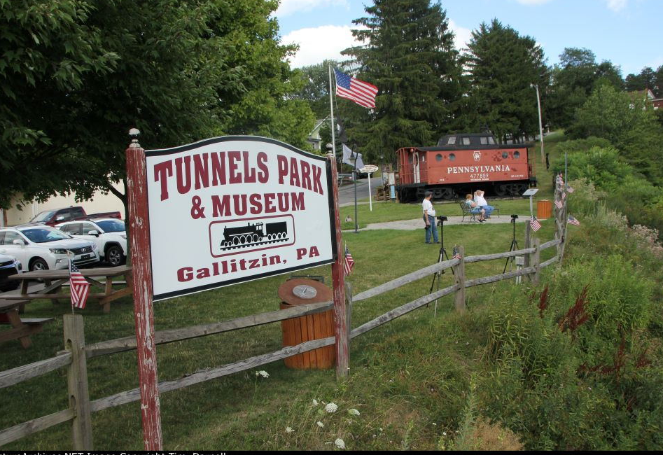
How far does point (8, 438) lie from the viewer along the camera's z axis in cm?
323

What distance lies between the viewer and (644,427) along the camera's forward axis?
5778mm

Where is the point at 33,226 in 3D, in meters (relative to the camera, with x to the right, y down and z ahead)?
(-9.26, -0.03, 16.58)

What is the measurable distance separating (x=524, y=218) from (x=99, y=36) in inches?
669

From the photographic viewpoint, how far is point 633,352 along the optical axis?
7402 millimetres

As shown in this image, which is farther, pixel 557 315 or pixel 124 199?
pixel 124 199

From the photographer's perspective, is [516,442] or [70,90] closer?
[516,442]

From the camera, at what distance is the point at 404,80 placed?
43354 millimetres

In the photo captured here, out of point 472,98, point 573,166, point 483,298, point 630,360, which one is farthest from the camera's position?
point 472,98

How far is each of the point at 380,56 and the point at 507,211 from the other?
25043 mm

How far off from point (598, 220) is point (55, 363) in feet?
51.7

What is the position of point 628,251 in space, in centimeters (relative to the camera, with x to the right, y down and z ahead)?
(745, 61, 1355)

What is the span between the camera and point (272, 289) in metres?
10.6

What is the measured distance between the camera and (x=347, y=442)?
453 cm

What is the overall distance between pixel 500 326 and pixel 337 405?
2.82 meters

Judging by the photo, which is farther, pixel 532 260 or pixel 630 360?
pixel 532 260

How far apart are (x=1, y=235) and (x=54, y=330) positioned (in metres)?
9.09

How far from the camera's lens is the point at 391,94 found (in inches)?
1725

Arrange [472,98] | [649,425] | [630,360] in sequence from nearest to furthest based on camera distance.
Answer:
[649,425] → [630,360] → [472,98]

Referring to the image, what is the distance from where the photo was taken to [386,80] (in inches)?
1668

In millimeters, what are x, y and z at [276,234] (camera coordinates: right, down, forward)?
(-492, 59, 4761)

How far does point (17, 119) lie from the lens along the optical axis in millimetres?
5383

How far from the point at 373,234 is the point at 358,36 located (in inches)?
1293
